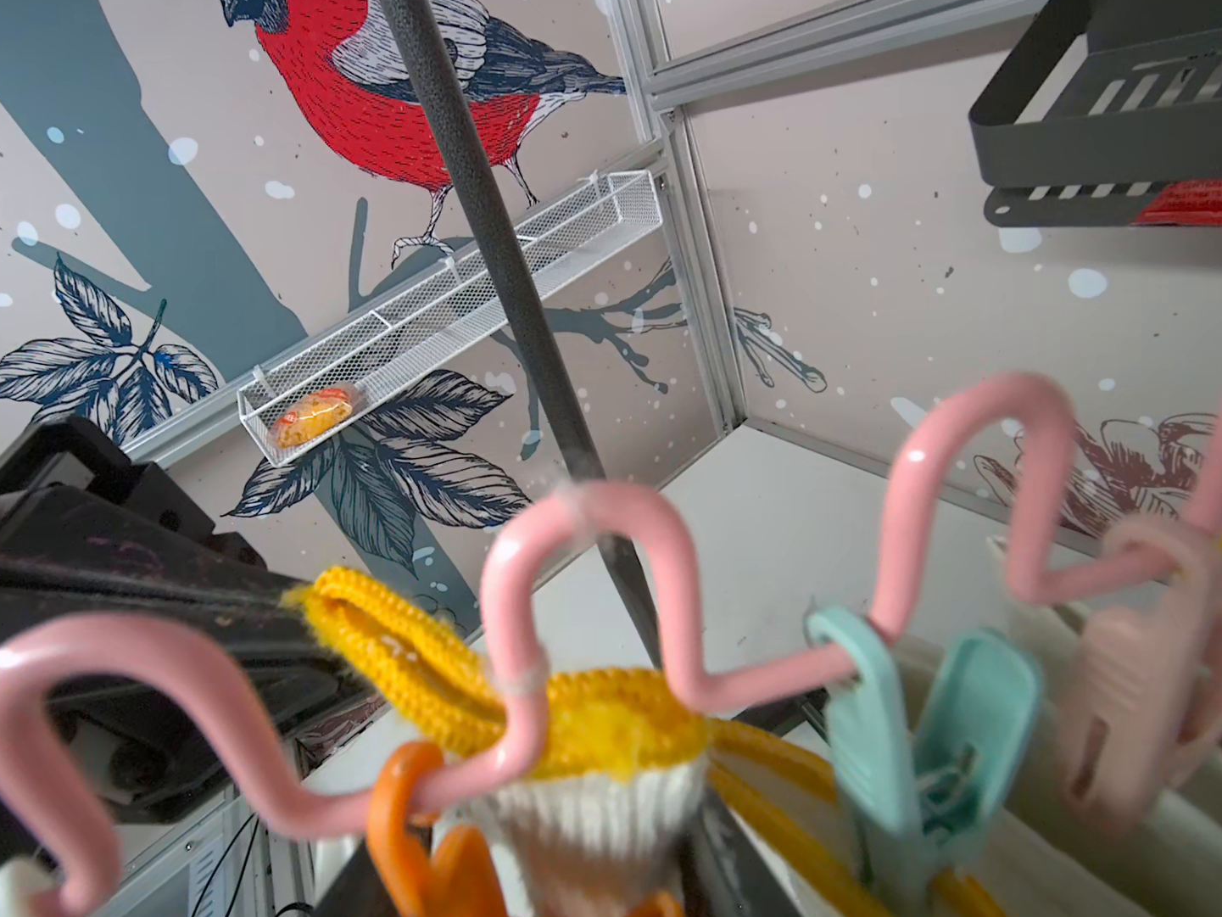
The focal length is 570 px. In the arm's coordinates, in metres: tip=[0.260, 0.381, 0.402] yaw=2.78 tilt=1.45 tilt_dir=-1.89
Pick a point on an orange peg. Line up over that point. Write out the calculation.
Orange peg: at (471, 903)
Where the gripper would land: (550, 806)
Error right in the picture ≈ -0.006 m
Error up in the picture ≈ -0.017 m
Picture right, in the arm's axes = (cos(yaw), sin(yaw)) = (cos(2.78), sin(2.78)) = (-0.935, 0.354)
Picture up, in the arm's axes = (-sin(yaw), cos(yaw)) = (-0.354, -0.935)
Move = error right × picture right + error up × picture up = -0.006 × (-0.935, 0.354) + (-0.017) × (-0.354, -0.935) = (0.012, 0.014) m
Goal = tip + move = (0.260, 0.381) + (0.012, 0.014) = (0.272, 0.395) m
Distance to move = √(0.012² + 0.014²) = 0.018 m
Already lined up (within 0.02 m)? 0.018 < 0.02, so yes
